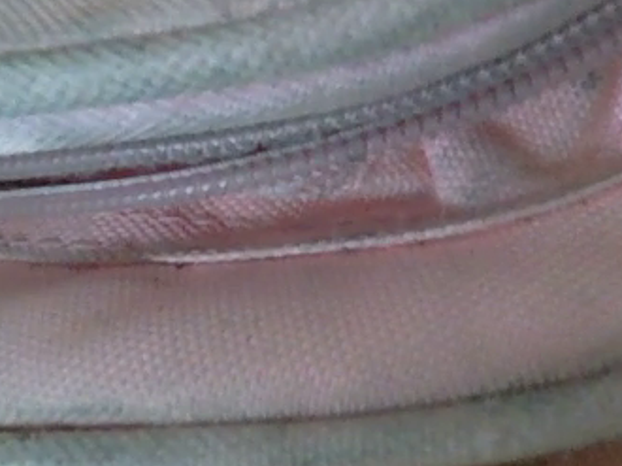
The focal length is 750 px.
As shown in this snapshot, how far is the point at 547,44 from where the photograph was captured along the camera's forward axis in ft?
0.260

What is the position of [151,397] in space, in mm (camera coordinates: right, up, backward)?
(-16, -17, -78)

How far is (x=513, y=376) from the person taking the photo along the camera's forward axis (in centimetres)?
7.1

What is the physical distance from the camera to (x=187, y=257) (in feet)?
0.290

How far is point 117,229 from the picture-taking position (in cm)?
8.9

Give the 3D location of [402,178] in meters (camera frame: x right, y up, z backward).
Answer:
(0.010, 0.006, -0.083)

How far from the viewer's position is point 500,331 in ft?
0.243

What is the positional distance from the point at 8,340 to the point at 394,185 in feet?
0.152

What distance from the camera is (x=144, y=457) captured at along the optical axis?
76 millimetres

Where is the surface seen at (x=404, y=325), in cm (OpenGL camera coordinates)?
(1.0, -1.0, -7.7)

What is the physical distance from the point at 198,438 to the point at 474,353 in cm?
2.9

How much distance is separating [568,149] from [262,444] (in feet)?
0.149

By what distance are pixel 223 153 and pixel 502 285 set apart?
3.4 centimetres

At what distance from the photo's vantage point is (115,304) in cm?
8.5

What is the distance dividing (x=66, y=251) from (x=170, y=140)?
0.019 meters

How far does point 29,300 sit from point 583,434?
6.3cm

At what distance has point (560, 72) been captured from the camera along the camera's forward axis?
8.0 cm

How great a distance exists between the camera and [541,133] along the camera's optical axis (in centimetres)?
8.1
